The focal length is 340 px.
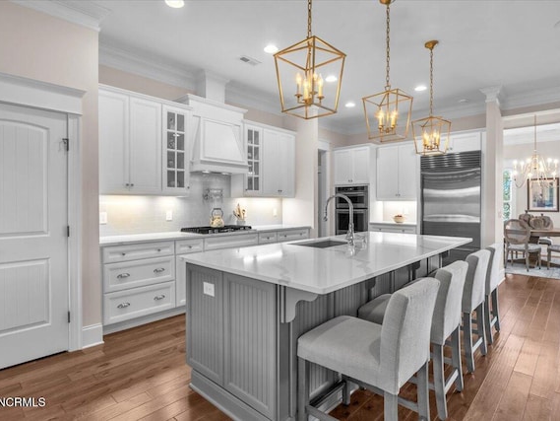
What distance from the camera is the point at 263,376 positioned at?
73.4 inches

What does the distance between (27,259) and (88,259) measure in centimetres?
47

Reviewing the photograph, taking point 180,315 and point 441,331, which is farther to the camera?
point 180,315

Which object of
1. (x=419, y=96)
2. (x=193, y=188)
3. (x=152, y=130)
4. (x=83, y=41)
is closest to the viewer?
(x=83, y=41)

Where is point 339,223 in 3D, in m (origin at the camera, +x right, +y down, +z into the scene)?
(1.17, 0.26, 6.78)

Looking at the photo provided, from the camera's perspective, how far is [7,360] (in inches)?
102

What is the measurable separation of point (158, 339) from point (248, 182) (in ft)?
8.42

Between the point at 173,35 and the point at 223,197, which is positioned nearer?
the point at 173,35

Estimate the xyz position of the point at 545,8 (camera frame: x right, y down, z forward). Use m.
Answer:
(2.36, -1.79, 3.09)

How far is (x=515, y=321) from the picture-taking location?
378 cm

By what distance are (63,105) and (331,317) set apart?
2748 millimetres

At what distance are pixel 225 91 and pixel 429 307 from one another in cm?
427

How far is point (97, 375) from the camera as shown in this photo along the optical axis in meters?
2.53

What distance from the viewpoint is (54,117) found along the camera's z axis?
9.25ft

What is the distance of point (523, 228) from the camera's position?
696 cm

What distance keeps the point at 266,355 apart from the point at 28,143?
2504 millimetres

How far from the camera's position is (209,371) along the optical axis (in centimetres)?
223

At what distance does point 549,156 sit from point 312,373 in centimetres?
900

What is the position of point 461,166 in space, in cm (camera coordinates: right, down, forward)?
(298, -73, 568)

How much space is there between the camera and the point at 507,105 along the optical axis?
558cm

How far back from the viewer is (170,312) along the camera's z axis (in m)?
3.86

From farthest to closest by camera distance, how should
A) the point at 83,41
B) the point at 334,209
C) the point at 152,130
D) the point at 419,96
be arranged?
1. the point at 334,209
2. the point at 419,96
3. the point at 152,130
4. the point at 83,41

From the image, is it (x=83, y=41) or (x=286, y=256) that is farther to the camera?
(x=83, y=41)
